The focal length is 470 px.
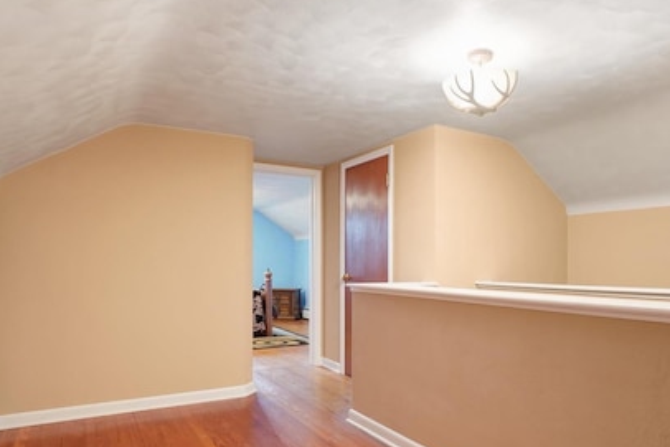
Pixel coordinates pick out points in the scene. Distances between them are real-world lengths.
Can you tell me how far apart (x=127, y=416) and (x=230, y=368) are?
2.59 feet

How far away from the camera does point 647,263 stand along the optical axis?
3709 mm

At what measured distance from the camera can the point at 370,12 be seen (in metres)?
2.11

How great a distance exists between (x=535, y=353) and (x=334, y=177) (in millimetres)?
3397

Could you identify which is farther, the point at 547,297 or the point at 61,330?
the point at 61,330

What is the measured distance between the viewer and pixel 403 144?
401 centimetres

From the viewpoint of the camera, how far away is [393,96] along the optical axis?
122 inches

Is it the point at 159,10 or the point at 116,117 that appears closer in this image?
the point at 159,10

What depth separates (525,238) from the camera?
13.4 ft

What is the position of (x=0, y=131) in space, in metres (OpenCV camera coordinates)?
(-1.62, -0.44, 2.61)

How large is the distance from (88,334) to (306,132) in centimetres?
220

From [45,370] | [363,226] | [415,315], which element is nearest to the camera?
[415,315]

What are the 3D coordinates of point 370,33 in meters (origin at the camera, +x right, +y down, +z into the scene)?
(0.18, -0.89, 2.30)

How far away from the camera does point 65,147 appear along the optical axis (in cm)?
358

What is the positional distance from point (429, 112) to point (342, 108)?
0.64 m

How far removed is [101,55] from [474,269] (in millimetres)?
2854

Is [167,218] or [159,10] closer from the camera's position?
[159,10]

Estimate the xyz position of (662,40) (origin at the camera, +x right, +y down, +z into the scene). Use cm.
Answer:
(161, -89, 219)

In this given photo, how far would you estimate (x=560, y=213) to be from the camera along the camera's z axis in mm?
4380

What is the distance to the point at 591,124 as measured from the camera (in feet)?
11.1

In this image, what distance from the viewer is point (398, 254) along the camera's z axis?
13.0ft

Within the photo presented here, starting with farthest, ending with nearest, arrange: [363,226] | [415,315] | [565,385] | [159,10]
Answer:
[363,226] → [415,315] → [159,10] → [565,385]

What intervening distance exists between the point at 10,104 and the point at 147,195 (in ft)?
5.00
